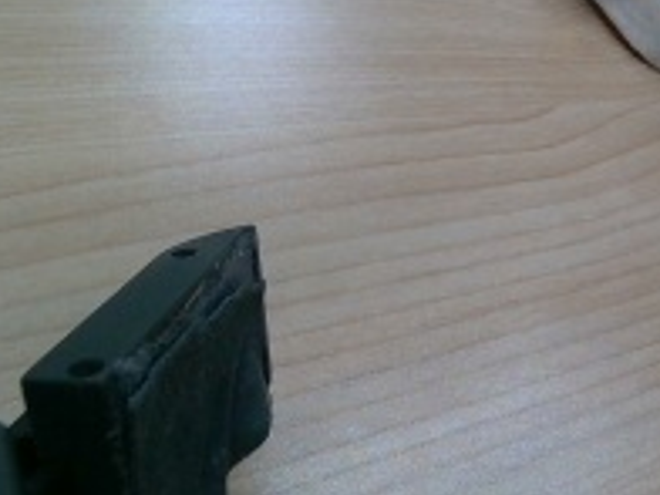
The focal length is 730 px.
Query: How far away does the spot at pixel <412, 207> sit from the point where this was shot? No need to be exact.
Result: It's roughly 15 cm from the lens.
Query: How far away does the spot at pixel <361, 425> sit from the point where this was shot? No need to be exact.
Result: It's roughly 12 cm from the lens.
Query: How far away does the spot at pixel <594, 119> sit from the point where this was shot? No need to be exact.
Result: It's roughly 18 cm from the lens.
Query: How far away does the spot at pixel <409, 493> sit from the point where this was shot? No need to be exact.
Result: It's roughly 11 cm from the lens.
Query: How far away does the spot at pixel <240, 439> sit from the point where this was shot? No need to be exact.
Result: It's roughly 10 cm from the lens.
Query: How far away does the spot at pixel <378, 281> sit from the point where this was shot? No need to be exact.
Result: It's roughly 14 cm from the lens.
